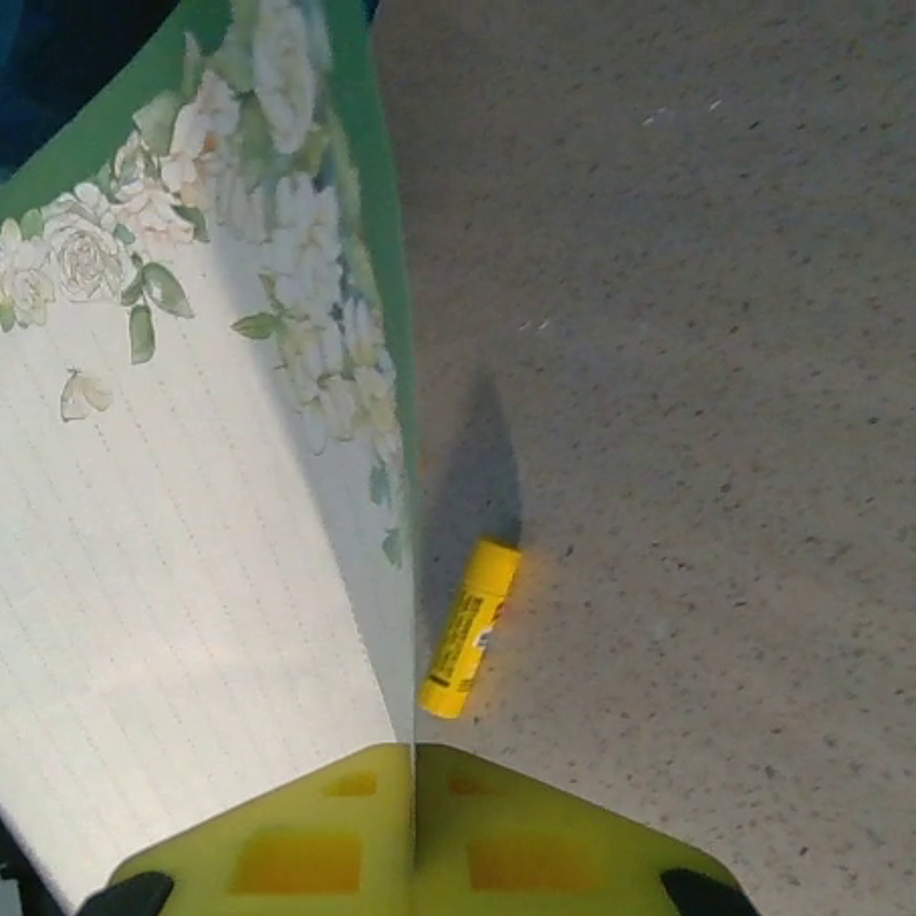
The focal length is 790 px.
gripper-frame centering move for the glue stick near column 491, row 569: 4 centimeters to the right / 14 centimeters down.
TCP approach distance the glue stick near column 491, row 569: 28 centimeters.
